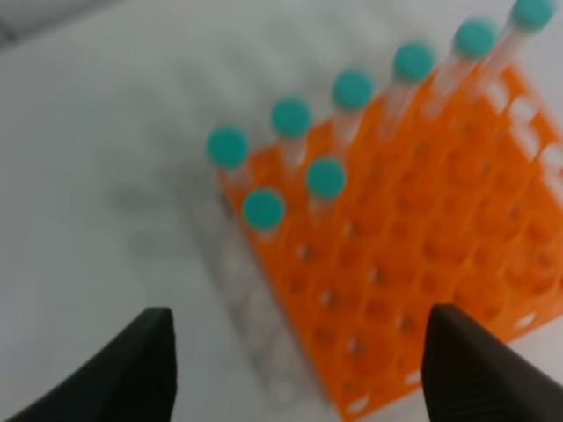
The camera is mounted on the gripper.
the teal cap seen at column 325, row 173, width
(in cm) Tell me briefly. Around 2.1 centimetres across.
Need depth of the teal cap seen at column 325, row 173 from the camera. (in cm) Tell me briefly. Roughly 27.9 centimetres.
Can you estimate how wide the test tube seen at column 227, row 141 actually is (cm)? Tell me briefly. 1.9 centimetres
Tell me the distance from the viewpoint to the test tube seen at column 227, row 141. (in cm) Tell me briefly. 27.4 centimetres or so.
